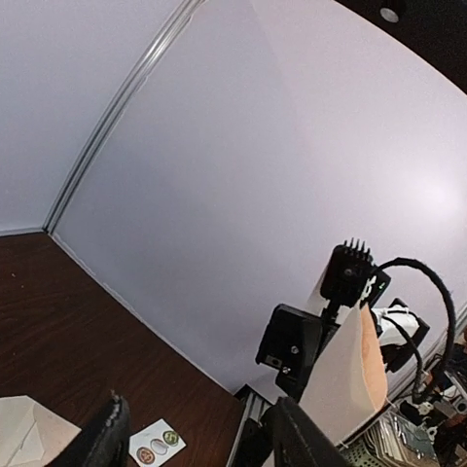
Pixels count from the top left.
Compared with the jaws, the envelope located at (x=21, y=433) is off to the left.
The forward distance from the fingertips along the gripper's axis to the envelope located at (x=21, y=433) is 14.7 cm.
